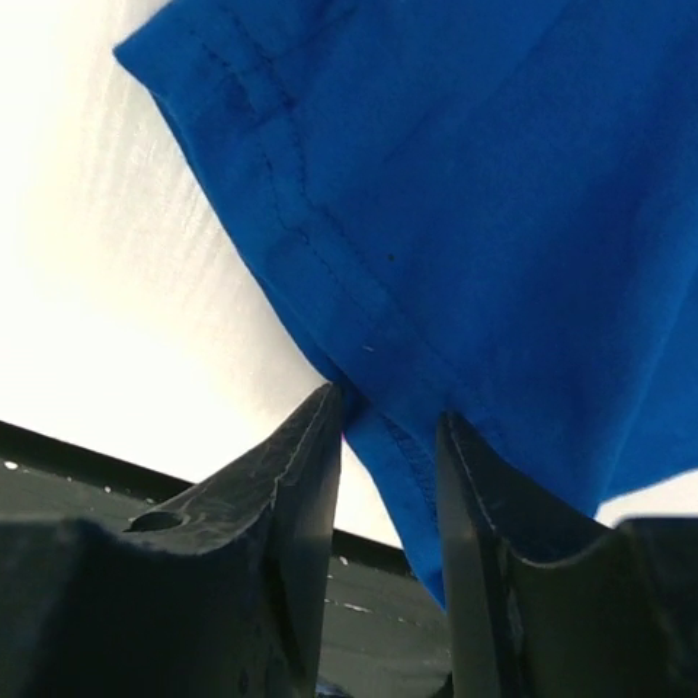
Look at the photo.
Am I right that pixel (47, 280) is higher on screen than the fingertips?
Yes.
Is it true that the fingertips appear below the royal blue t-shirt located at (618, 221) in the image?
Yes.
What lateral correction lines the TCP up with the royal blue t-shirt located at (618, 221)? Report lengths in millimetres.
Right by 48 millimetres.
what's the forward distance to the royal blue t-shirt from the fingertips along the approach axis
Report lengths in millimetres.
19 millimetres.
